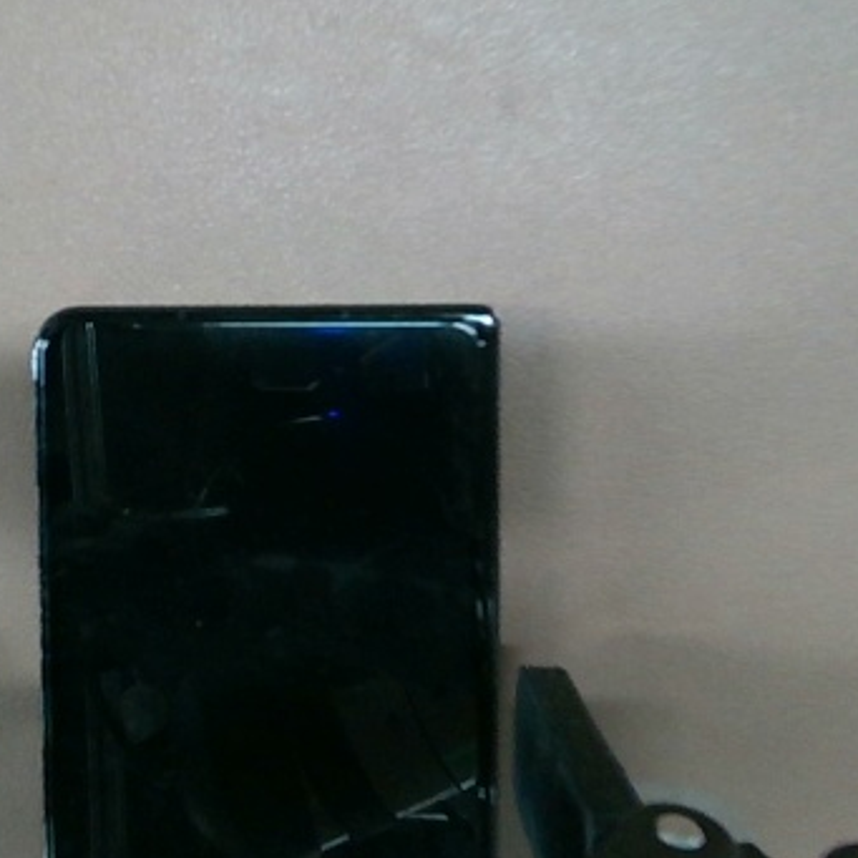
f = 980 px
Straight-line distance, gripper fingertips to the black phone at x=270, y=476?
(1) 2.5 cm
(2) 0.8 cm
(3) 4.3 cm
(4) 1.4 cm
(3) 4.3 cm
